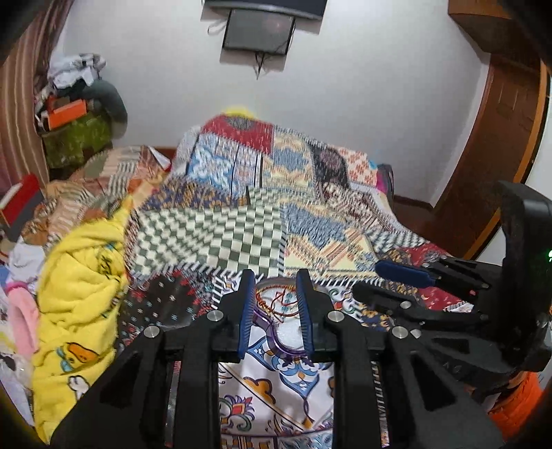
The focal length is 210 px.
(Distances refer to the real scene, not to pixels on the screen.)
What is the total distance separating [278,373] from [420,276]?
17.1cm

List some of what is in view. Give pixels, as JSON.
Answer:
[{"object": "yellow blanket", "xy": [79, 294]}, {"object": "screen", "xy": [259, 33]}, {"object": "wooden door", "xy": [500, 137]}]

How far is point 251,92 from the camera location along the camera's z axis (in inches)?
47.38

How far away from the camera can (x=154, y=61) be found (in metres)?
0.927

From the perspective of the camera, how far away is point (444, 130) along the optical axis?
1378 mm

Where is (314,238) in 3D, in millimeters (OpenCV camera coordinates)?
(61, 25, 339)

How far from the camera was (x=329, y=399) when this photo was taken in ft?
0.537

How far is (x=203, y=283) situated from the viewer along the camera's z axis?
0.255m

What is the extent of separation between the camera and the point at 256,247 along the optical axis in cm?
30.6

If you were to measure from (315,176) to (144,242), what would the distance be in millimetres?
538

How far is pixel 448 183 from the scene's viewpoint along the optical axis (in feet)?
5.352

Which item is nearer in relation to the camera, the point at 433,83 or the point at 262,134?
the point at 262,134

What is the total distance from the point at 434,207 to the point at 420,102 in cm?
116.0

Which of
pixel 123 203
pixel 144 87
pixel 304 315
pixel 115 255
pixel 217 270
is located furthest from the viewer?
pixel 144 87

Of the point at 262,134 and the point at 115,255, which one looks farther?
the point at 262,134

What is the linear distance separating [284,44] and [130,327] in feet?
4.717

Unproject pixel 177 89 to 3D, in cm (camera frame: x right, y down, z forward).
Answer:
(-66.6, -89.6, 110.6)

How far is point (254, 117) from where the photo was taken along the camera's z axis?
1.326 m
